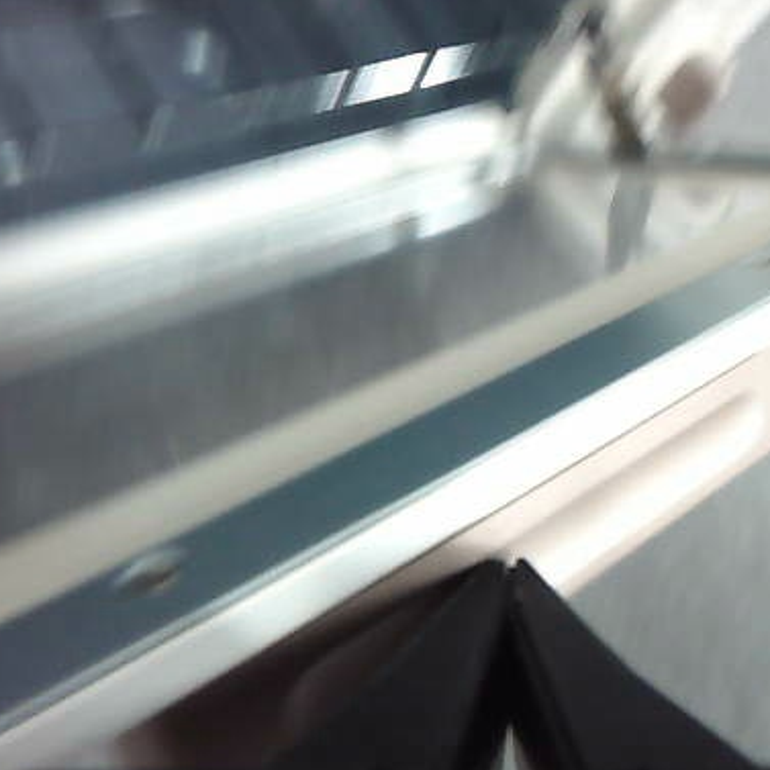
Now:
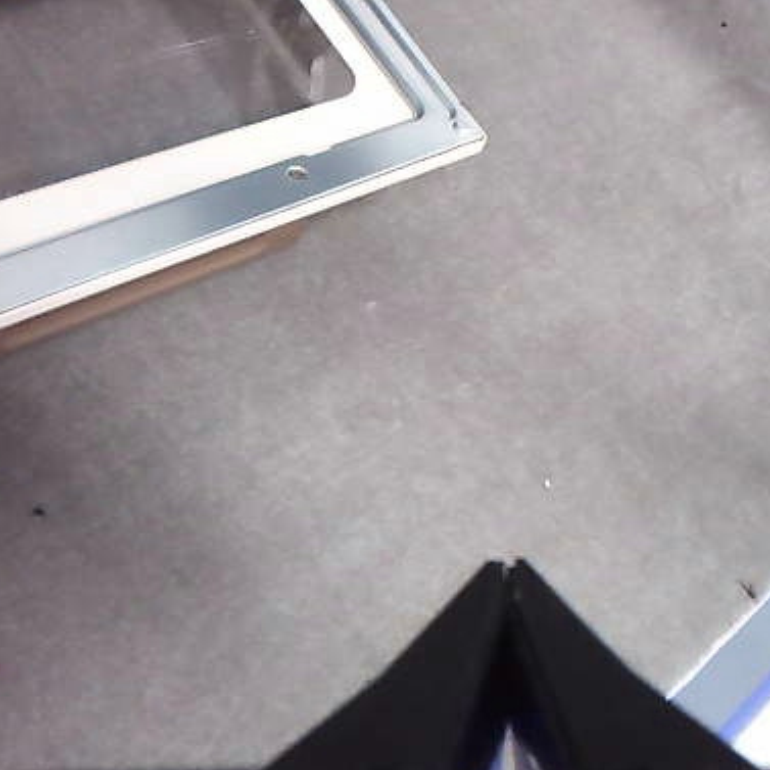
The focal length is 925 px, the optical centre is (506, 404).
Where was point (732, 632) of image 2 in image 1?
out of view
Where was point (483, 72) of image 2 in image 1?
out of view
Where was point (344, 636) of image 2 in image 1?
out of view
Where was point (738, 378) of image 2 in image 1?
out of view
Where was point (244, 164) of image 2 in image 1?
hidden
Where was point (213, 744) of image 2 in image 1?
out of view
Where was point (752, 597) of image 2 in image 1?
out of view
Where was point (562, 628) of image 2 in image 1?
on the gripper
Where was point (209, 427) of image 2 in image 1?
out of view
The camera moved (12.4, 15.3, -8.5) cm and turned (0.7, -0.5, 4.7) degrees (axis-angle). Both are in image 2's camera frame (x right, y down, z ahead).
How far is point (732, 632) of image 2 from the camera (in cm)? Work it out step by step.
In image 1: out of view, so can't triangulate
Estimated depth ≈ 38.2 cm
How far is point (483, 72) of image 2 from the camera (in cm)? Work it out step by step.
In image 1: out of view, so can't triangulate
Estimated depth ≈ 46.6 cm
